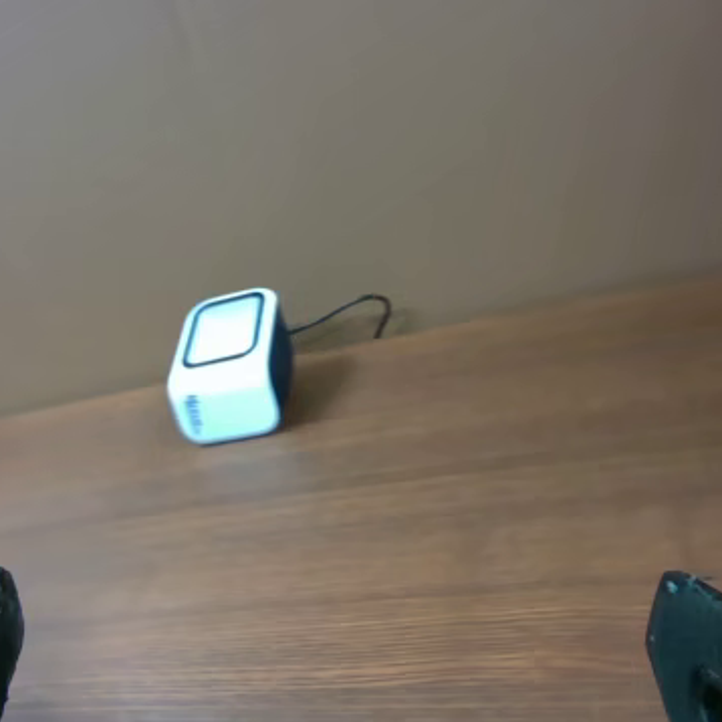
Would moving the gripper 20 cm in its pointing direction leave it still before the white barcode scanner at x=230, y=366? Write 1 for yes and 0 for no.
1
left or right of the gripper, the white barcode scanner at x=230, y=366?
I'd say left.
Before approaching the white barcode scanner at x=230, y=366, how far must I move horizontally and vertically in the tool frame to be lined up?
Shift 8.7 cm to the left and 15.3 cm down.
